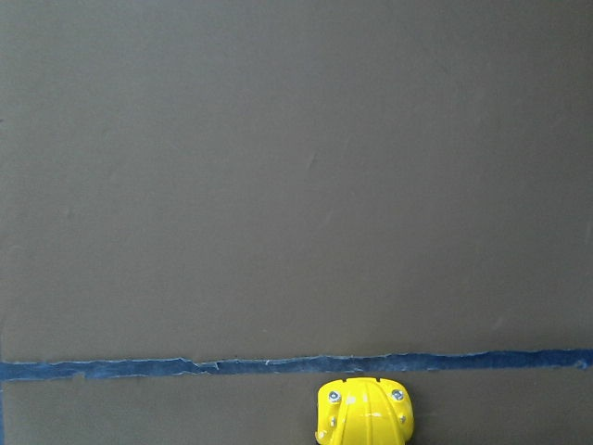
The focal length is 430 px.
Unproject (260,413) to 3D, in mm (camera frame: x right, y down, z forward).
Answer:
(-19, 99, 226)

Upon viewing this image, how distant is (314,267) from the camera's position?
225 millimetres

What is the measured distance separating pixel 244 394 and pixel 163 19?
7.73 inches

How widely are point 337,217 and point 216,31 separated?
113 millimetres

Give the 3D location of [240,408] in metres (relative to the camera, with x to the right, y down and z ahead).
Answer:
(-0.029, 0.096, 0.225)

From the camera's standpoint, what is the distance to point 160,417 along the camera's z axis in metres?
0.22

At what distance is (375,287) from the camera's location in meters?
0.23

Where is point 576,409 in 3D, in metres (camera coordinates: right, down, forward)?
(0.153, 0.101, 0.234)

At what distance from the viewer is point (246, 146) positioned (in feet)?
0.72

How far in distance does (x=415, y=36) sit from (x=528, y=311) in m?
0.16

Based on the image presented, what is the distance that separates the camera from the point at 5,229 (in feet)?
0.71

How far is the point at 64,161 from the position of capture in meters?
0.22

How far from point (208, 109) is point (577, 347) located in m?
0.23

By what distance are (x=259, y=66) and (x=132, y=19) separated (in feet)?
0.22

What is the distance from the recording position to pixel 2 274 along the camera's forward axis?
8.53 inches

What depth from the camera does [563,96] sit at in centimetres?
22.9

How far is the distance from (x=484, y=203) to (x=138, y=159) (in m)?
0.18

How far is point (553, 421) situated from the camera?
234 millimetres
